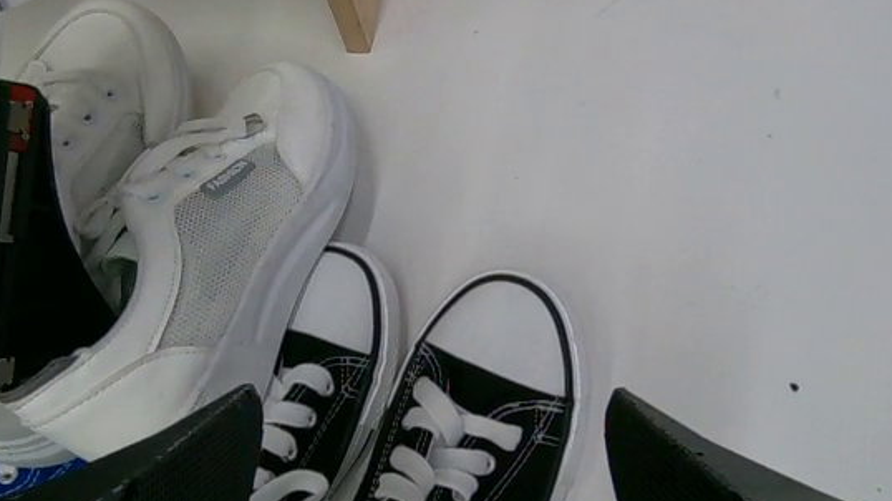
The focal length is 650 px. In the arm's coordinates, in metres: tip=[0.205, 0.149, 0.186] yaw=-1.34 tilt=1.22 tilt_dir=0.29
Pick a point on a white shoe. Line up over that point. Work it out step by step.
White shoe: pixel (110, 72)
Where the gripper would land: (484, 471)
Error right in the picture ≈ -0.193 m
Error up in the picture ≈ 0.208 m
Picture right, in the arm's axes = (cos(yaw), sin(yaw)) = (cos(-1.34), sin(-1.34)) = (0.229, -0.973)
Picture up, in the arm's axes = (-sin(yaw), cos(yaw)) = (0.973, 0.229)
Move = error right × picture right + error up × picture up = -0.193 × (0.229, -0.973) + 0.208 × (0.973, 0.229) = (0.158, 0.235) m
Goal = tip + move = (0.205, 0.149) + (0.158, 0.235) = (0.363, 0.384) m
Length of the move = √(0.158² + 0.235²) = 0.283 m
Lined up before the move (within 0.02 m)? 0.283 ≥ 0.02, so no
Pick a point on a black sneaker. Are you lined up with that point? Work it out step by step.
Black sneaker: pixel (324, 408)
Where the gripper would land: (484, 471)
Error right in the picture ≈ -0.070 m
Error up in the picture ≈ 0.028 m
Picture right, in the arm's axes = (cos(yaw), sin(yaw)) = (cos(-1.34), sin(-1.34)) = (0.229, -0.973)
Picture up, in the arm's axes = (-sin(yaw), cos(yaw)) = (0.973, 0.229)
Move = error right × picture right + error up × picture up = -0.070 × (0.229, -0.973) + 0.028 × (0.973, 0.229) = (0.011, 0.075) m
Goal = tip + move = (0.205, 0.149) + (0.011, 0.075) = (0.216, 0.224) m
Length of the move = √(0.011² + 0.075²) = 0.076 m
Lined up (within 0.02 m)? 0.076 ≥ 0.02, so no
